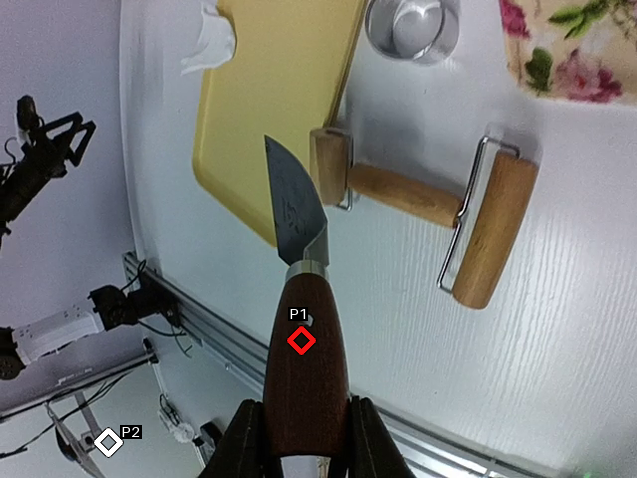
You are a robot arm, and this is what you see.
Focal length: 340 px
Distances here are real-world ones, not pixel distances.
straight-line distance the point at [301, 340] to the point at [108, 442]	1244 mm
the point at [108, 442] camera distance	892 mm
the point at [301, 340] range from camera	99 mm
